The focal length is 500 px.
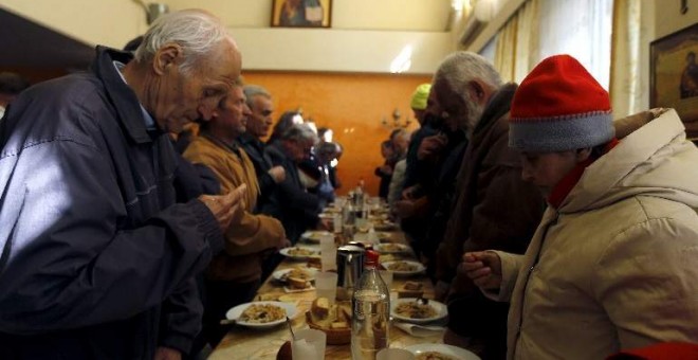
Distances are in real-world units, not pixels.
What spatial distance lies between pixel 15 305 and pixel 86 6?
5.95 meters

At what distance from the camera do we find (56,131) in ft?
3.31

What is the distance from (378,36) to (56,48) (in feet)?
16.1

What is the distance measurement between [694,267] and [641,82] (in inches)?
81.1

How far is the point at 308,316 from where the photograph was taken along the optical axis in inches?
62.9

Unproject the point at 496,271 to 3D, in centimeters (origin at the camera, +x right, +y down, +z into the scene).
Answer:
(43, 27, 146)

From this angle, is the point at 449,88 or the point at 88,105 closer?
the point at 88,105

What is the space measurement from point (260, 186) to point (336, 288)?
1.47 meters

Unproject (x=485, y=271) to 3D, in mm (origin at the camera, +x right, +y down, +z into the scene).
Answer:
(394, 263, 1446)

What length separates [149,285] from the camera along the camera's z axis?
103 centimetres

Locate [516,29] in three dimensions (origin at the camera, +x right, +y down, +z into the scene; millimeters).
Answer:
(1712, -1539, 5137)

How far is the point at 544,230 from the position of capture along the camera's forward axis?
122cm

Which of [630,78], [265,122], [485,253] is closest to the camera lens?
[485,253]

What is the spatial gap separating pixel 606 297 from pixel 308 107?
27.2 ft

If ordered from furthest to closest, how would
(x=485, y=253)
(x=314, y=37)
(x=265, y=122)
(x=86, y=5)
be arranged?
(x=314, y=37)
(x=86, y=5)
(x=265, y=122)
(x=485, y=253)

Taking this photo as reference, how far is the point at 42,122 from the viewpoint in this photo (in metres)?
1.01

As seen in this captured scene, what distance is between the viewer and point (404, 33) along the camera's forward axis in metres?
8.73

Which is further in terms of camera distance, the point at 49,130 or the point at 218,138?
the point at 218,138

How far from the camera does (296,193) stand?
11.1ft

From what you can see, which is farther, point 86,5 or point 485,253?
point 86,5

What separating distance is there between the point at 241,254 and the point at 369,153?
6942mm

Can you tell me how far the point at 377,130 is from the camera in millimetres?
9094

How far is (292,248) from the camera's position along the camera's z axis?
2.92m
